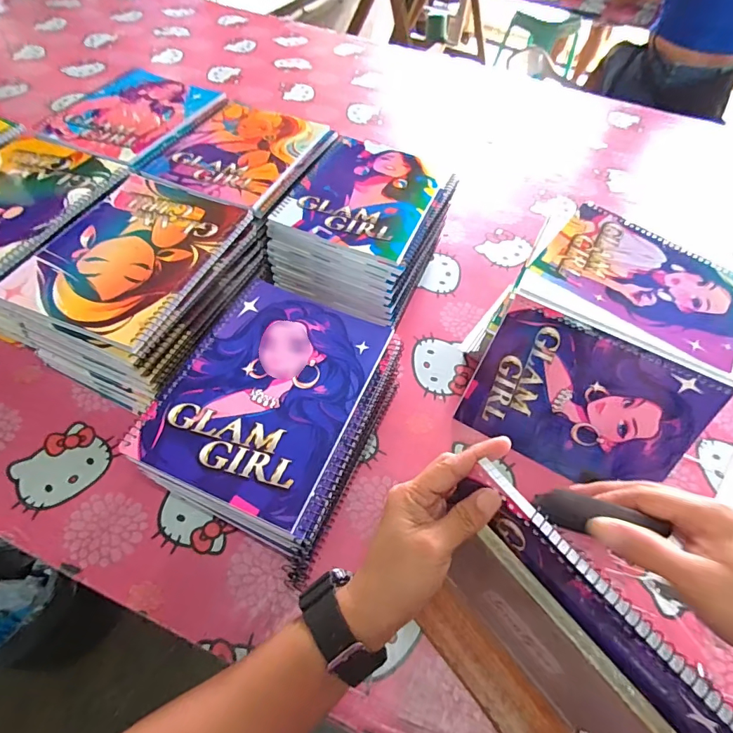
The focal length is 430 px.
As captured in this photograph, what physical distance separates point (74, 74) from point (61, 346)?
0.755 metres

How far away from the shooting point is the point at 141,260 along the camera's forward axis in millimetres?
406

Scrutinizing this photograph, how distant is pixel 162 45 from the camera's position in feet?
3.171

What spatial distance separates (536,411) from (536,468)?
0.058 m

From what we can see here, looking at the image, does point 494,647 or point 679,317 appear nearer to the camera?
point 494,647

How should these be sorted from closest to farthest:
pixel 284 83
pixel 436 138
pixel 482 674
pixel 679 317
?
pixel 482 674
pixel 679 317
pixel 436 138
pixel 284 83

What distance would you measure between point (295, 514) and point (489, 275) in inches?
17.23

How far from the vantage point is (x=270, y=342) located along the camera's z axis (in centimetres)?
38.6

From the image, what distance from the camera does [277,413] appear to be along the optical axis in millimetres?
347

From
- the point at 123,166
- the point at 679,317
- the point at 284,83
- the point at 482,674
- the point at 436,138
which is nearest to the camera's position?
the point at 482,674

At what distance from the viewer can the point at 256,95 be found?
84.9cm

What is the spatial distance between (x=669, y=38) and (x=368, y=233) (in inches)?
59.60

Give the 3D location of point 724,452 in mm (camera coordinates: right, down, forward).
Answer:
(386, 92, 470)

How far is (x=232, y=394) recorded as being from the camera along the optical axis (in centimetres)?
35.2

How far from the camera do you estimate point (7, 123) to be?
528mm

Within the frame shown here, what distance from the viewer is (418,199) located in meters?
0.493

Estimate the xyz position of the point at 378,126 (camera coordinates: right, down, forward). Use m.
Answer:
(0.022, -0.456, 0.821)

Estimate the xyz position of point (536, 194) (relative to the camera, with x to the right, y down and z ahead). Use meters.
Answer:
(0.287, -0.290, 0.732)

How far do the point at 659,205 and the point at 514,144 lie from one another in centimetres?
27.9

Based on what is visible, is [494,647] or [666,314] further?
[666,314]

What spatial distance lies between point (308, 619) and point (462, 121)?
2.944ft

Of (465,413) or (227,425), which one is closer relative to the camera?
(227,425)

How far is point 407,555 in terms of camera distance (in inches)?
10.30
